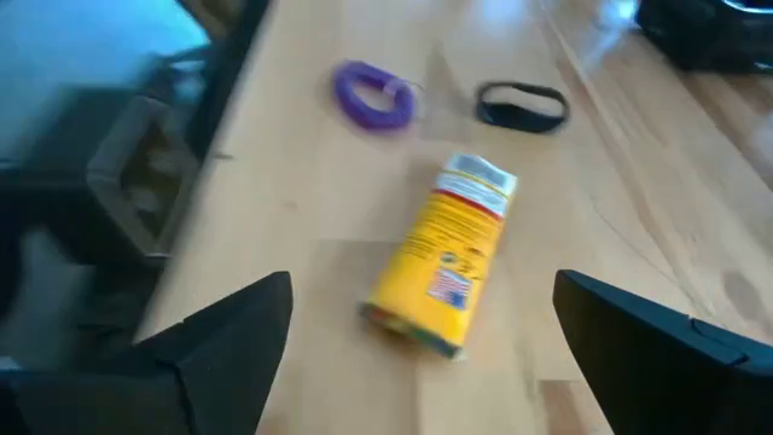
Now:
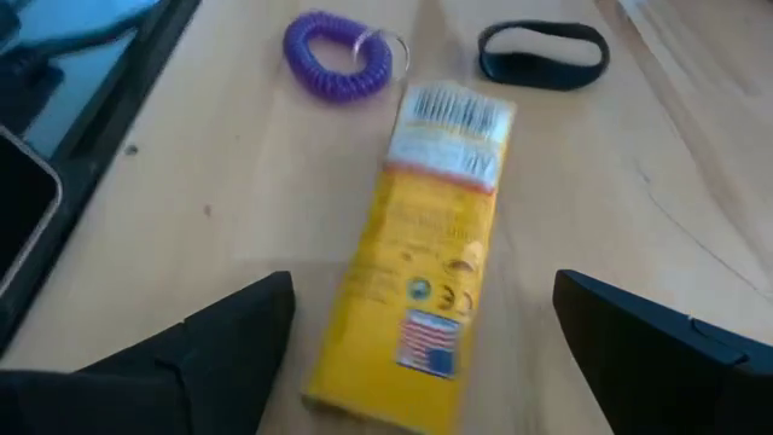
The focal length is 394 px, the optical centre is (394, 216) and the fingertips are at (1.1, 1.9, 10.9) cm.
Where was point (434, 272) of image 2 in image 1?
[460, 251]
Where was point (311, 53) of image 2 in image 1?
[356, 94]
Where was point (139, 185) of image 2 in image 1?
[239, 184]
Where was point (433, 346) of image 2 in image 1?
[453, 290]
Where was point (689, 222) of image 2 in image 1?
[622, 231]
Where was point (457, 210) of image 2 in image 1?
[478, 222]
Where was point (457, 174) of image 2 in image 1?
[480, 204]
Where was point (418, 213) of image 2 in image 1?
[453, 217]
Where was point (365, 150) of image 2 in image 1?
[395, 167]
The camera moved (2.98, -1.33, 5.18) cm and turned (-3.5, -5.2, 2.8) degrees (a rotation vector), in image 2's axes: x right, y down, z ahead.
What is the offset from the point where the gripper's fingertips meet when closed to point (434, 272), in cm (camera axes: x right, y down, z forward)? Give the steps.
Match in image 1: (460, 251)
Lens distortion: small
Without the rotation = (460, 251) rotated by (3.5, 5.2, -2.8) degrees = (498, 223)
Disparity in x = 498 - 434 = 64 px
Pixels from centre = 498 - 394 = 104 px
Depth = (focal length * move right - pixels from centre * move ahead) / disparity = (394 * 2.98 - 104 * 5.18) / 64 = (1174.12 - 538.72) / 64 = 635.4 / 64 = 9.9 cm
Right of the camera = (x - centre x) * depth / focal length = (434 - 394) * 9.9 / 394 = 1.0 cm
Down from the camera = (y - centre y) * depth / focal length = (272 - 216) * 9.9 / 394 = 1.4 cm
From the fingertips = (right, down, depth) - fingertips = (1.0, 1.4, 9.9) - (1.1, 1.9, 10.9) = (-0.1, -0.5, -1.0) cm
Between the fingers? yes
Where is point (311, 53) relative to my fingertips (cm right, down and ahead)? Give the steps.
Match in image 1: (356, 94)
Lens distortion: small
Without the rotation = (356, 94) rotated by (3.5, 5.2, -2.8) degrees = (385, 69)
Disparity in x = 385 - 311 = 74 px
Pixels from centre = 385 - 394 = -9 px
Depth = (focal length * move right - pixels from centre * move ahead) / disparity = (394 * 2.98 - (-9) * 5.18) / 74 = (1174.12 - (-46.62)) / 74 = 1220.74 / 74 = 16.5 cm
Right of the camera = (x - centre x) * depth / focal length = (311 - 394) * 16.5 / 394 = -3.5 cm
Down from the camera = (y - centre y) * depth / focal length = (53 - 216) * 16.5 / 394 = -6.8 cm
From the fingertips = (right, down, depth) - fingertips = (-3.5, -6.8, 16.5) - (1.1, 1.9, 10.9) = (-4.6, -8.7, 5.6) cm
Between the fingers? no
